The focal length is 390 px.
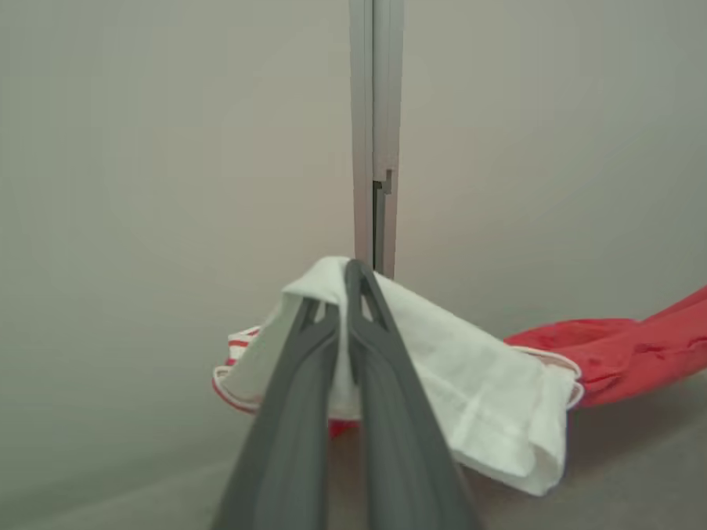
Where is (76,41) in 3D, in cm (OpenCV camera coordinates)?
(-22.2, -17.9, 28.9)

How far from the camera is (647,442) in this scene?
11.59 inches

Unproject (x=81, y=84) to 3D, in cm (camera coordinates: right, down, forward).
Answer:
(-22.6, -15.0, 30.3)

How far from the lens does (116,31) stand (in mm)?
294

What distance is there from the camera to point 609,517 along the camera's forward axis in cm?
25.7

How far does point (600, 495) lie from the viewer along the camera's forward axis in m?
0.265

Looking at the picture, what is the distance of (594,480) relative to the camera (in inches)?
10.66

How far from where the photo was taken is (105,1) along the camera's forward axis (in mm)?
284

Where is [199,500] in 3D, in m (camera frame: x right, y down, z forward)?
(-0.109, 0.167, 0.274)

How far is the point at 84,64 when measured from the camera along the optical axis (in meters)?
0.298

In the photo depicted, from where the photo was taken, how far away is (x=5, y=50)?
0.277 m

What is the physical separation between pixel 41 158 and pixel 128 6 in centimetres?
14.8

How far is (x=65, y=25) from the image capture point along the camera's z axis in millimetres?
282
